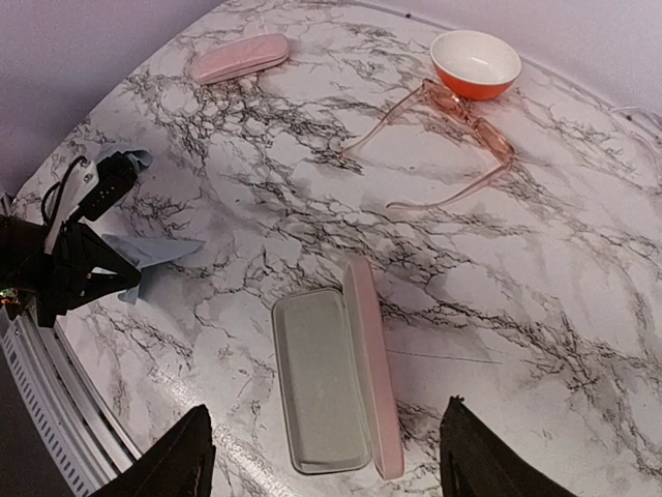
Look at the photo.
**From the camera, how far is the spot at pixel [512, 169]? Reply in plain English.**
14.1 inches.

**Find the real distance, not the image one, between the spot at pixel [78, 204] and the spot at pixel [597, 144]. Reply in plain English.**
Straight line: 22.5 inches.

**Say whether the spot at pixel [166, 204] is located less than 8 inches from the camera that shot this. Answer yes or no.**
no

